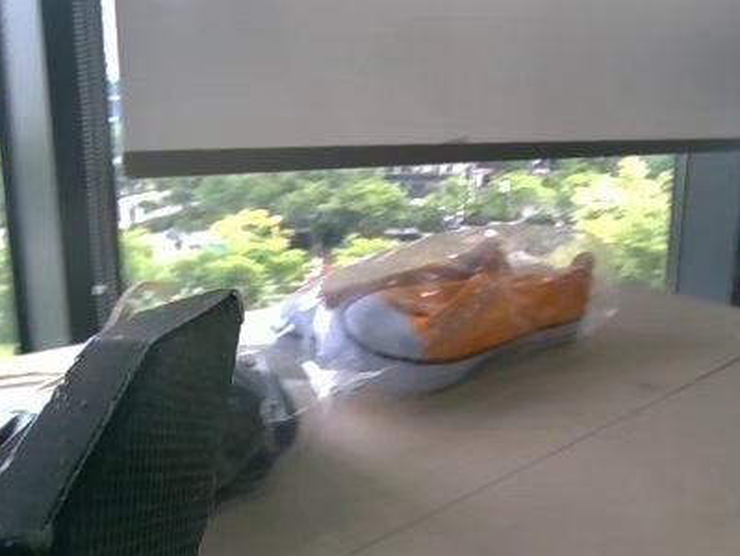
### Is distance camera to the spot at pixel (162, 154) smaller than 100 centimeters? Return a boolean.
true

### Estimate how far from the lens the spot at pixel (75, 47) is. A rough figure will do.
around 72 centimeters

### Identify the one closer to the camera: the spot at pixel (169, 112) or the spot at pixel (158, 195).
the spot at pixel (169, 112)

